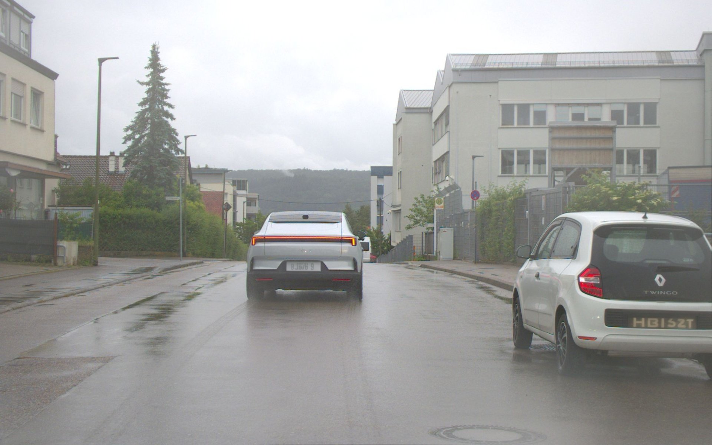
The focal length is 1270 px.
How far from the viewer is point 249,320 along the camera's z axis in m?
16.7

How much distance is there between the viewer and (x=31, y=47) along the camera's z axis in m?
44.8

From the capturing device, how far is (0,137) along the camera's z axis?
38858 millimetres

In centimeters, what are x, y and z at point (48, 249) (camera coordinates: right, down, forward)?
(-865, 88, 3599)

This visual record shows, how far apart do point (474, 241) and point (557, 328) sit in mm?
43401

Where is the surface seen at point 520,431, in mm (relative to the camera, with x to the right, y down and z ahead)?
(1149, 1455, 8743)

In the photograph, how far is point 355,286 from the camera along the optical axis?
2074 centimetres

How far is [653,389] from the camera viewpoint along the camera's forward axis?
1136 centimetres

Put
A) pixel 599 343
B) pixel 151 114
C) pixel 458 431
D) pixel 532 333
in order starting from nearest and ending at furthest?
1. pixel 458 431
2. pixel 599 343
3. pixel 532 333
4. pixel 151 114

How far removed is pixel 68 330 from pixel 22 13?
3034 cm

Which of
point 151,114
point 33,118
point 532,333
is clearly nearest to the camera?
point 532,333

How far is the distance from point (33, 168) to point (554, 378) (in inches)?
1231

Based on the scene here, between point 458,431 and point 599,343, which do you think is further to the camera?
point 599,343

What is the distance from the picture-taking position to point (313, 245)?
66.9ft

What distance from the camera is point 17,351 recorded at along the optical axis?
13.1 m

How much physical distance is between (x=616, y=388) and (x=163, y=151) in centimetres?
5733

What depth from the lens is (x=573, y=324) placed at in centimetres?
1191

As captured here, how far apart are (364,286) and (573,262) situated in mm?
8569

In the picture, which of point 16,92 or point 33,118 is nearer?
point 16,92

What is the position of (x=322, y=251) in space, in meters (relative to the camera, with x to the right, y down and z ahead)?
(-0.49, 0.53, 20.41)

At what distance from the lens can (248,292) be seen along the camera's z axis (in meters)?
20.5

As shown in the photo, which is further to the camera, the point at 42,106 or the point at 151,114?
the point at 151,114

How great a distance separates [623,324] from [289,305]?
9.55 meters
